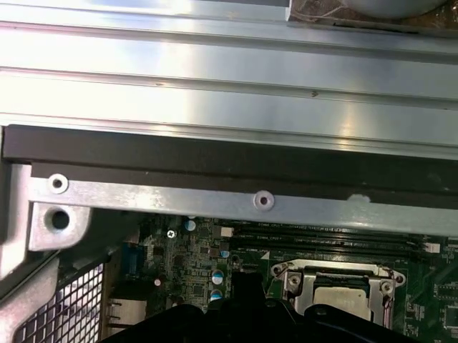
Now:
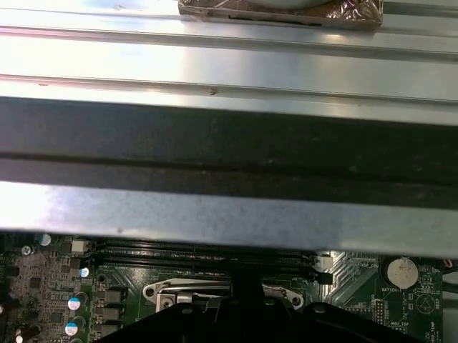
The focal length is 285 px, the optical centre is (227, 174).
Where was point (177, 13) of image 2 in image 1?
[285, 20]
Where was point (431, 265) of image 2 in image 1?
out of view
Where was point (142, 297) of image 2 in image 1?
[269, 275]
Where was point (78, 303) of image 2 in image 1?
[221, 278]
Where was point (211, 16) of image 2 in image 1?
[317, 23]
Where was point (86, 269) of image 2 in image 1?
[226, 251]
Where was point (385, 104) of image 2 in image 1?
out of view
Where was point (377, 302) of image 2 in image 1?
out of view
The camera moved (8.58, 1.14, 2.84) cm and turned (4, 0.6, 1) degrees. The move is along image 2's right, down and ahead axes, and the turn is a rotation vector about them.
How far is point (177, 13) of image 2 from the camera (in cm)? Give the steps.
Match in image 1: (285, 20)
Lens distortion: small
Corrected for the turn = (285, 20) rotated by (-4, -0.6, -1) degrees = (278, 44)
Shift in x = 278 - 177 = 101 px
Pixels from centre = 278 - 227 = 51 px
Depth = (focal length × move right - pixels from centre × move ahead) / shift = (285 × 8.58 - 51 × 2.84) / 101 = (2445.3 - 144.84) / 101 = 2300.46 / 101 = 22.8 cm
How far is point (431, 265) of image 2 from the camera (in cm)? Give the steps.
Match in image 1: out of view, so can't triangulate
Depth by eye ≈ 18.5 cm
